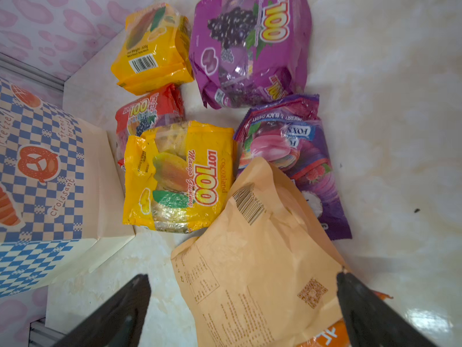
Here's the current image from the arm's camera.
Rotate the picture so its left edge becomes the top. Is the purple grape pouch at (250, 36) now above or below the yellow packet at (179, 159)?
below
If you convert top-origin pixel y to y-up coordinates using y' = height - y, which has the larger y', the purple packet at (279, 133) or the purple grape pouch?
the purple grape pouch
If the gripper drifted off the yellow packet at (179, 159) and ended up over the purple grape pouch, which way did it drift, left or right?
right
